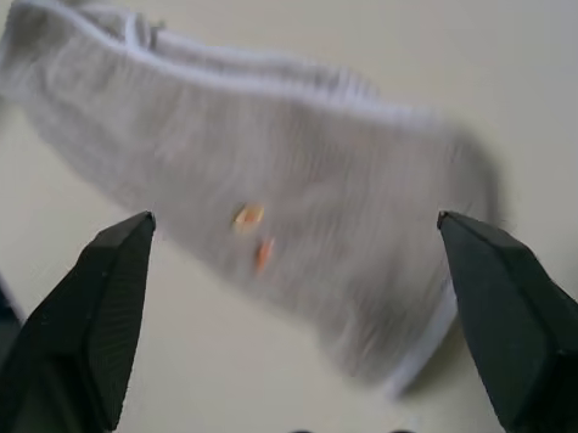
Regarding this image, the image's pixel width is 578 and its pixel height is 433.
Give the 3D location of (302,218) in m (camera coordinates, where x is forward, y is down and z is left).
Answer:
(0.254, 0.001, -0.007)

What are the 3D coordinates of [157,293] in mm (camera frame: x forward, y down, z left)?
(296, 48, 82)

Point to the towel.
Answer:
(241, 153)

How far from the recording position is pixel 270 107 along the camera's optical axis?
278 millimetres

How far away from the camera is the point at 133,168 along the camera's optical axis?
31.7cm

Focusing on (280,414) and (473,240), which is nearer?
(473,240)

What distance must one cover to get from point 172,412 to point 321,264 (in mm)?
126

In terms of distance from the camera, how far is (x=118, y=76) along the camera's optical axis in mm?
340

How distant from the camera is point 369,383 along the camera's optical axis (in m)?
0.225

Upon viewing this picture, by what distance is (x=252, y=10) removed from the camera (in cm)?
30.7

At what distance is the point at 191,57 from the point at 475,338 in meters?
0.275

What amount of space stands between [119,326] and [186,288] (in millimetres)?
192

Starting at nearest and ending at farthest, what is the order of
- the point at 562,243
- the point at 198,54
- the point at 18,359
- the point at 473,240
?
the point at 18,359, the point at 473,240, the point at 562,243, the point at 198,54

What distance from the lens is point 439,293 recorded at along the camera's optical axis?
0.710 feet

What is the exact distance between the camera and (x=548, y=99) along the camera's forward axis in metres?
0.218

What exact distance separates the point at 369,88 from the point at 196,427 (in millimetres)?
209

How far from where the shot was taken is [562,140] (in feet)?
0.697

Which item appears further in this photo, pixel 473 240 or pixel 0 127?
pixel 0 127
